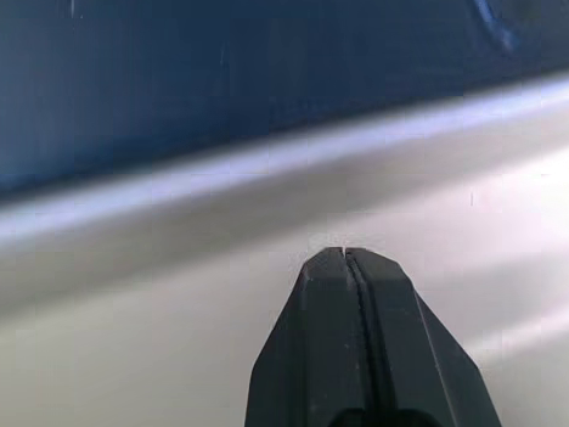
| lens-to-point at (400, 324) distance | 67 millimeters |
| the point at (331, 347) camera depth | 65 millimeters |
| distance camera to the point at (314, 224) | 104 millimeters |
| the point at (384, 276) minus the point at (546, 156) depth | -57 millimeters |
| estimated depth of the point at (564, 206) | 132 millimeters |
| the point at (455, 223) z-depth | 119 millimeters |
